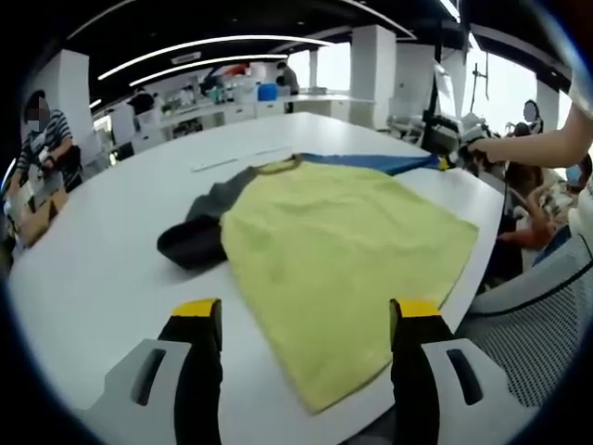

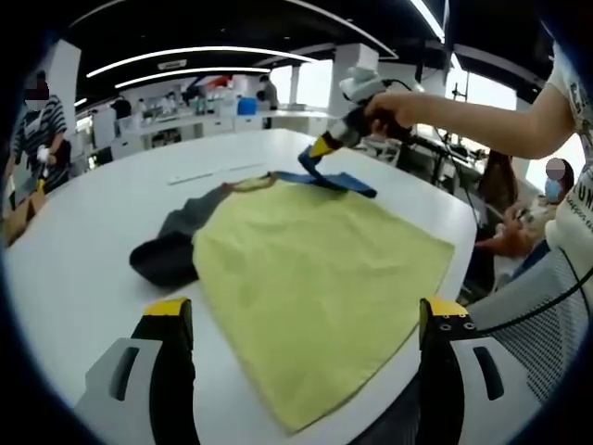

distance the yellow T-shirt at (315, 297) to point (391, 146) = 271.5 cm.
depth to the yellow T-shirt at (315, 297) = 20.0 cm.
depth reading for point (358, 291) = 21.0 cm.
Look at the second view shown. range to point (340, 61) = 319.6 cm.
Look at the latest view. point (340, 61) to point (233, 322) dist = 469.5 cm.
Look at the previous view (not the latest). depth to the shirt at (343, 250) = 23.1 cm.
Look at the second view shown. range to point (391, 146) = 239.2 cm.
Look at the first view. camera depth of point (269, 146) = 56.8 cm.
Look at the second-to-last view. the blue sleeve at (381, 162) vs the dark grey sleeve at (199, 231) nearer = The dark grey sleeve.
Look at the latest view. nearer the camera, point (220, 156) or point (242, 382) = Point (242, 382).
